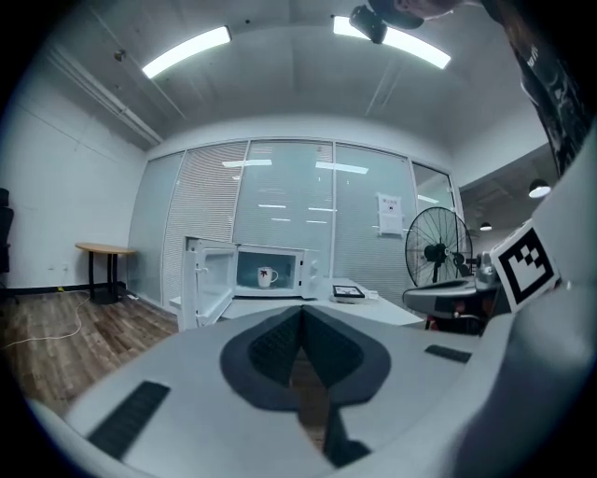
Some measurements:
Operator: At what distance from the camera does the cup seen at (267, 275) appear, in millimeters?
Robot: About 676 mm
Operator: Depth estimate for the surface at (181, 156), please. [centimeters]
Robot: About 161.7 cm
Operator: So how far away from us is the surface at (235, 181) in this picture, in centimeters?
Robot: About 152.9 cm
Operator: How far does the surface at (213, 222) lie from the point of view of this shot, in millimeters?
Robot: About 1482 mm
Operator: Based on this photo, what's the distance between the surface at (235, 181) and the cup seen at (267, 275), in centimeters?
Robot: About 135.4 cm
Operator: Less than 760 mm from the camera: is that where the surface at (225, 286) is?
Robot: Yes
